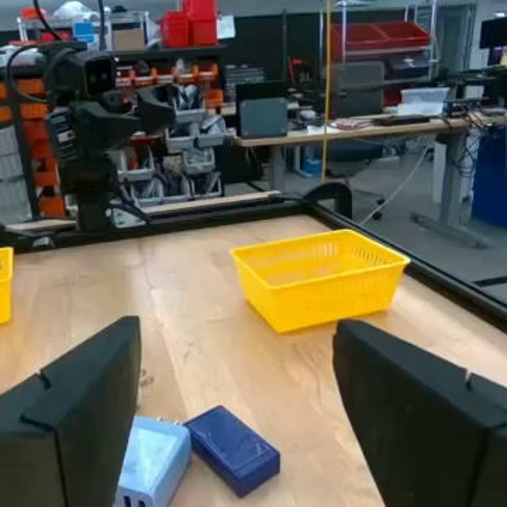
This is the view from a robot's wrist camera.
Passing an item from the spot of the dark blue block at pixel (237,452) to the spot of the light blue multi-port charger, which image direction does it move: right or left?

left

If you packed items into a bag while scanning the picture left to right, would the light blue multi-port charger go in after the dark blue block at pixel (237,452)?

no

